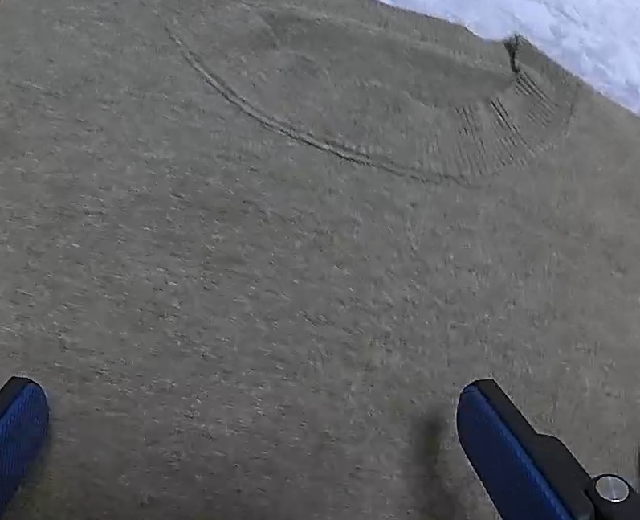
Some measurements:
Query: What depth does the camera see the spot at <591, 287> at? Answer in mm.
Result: Maybe 159 millimetres.
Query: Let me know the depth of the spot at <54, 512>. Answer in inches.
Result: 3.8 inches from the camera.
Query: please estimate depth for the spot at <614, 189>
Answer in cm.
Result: About 17.8 centimetres.
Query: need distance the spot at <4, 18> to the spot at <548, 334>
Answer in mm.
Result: They're about 225 millimetres apart.
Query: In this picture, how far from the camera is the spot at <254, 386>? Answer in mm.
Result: Looks like 124 millimetres.
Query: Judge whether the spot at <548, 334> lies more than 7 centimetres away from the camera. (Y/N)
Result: Y
